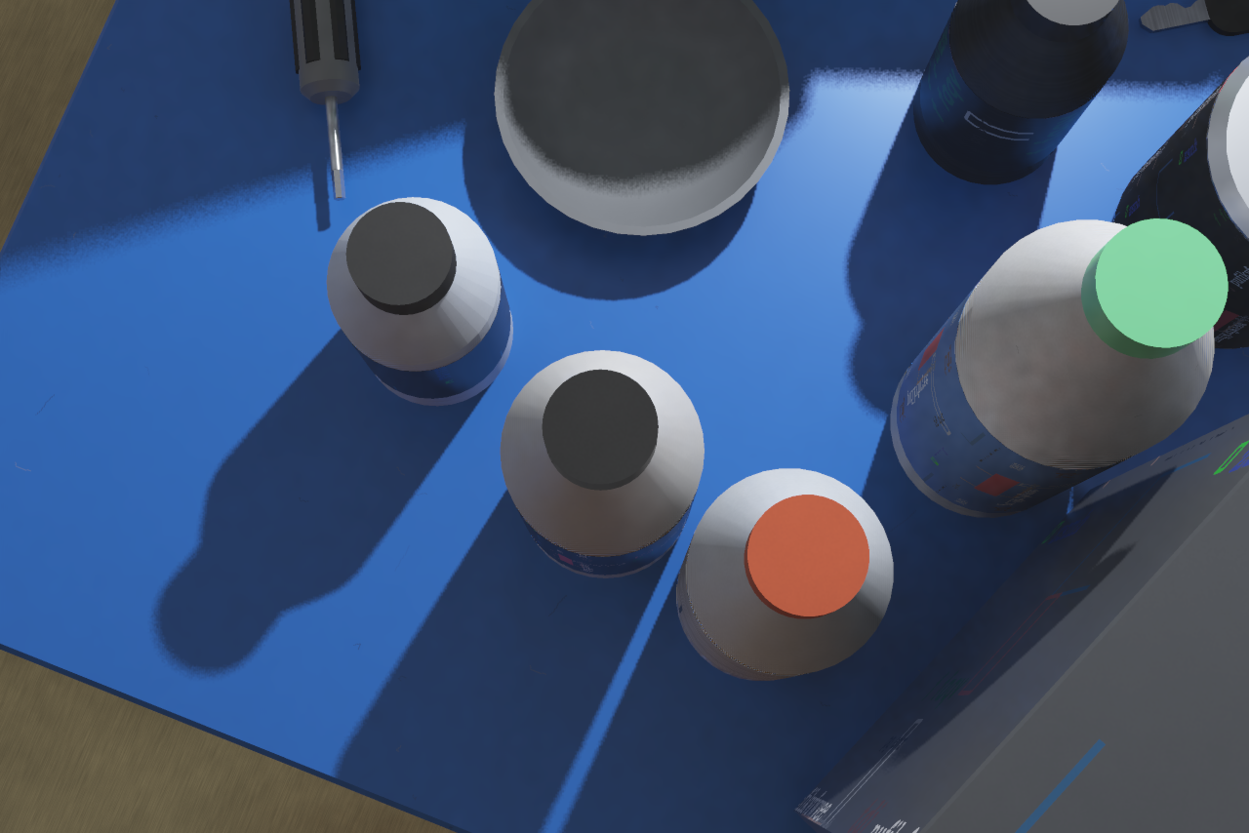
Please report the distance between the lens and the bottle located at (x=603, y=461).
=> 0.464 meters.
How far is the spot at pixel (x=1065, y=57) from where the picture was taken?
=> 0.527 meters.
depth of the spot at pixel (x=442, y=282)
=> 0.508 meters.
